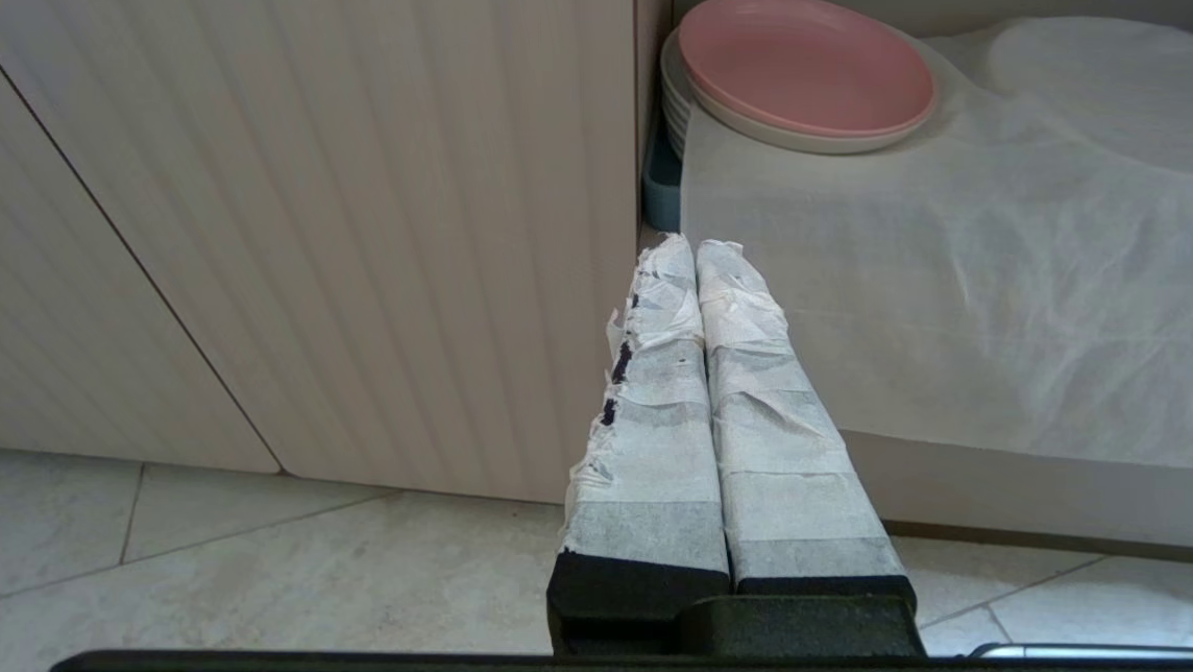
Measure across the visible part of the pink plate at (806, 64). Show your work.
Real size: about 20.1 cm
Endpoints: (679, 33), (935, 97)
Size in the image = sqrt((935 - 679)^2 + (97 - 33)^2) = 264 px
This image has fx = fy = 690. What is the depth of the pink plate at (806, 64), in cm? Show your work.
Distance from the camera = focal length * real size / size in the image = 690 * 20.1 / 264 = 52.5 cm
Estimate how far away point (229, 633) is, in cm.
72.2
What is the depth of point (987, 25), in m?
0.718
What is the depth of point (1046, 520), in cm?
72.8
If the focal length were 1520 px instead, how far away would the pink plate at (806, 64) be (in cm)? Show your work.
Distance from the camera = focal length * real size / size in the image = 1520 * 20.1 / 264 = 115.7 cm
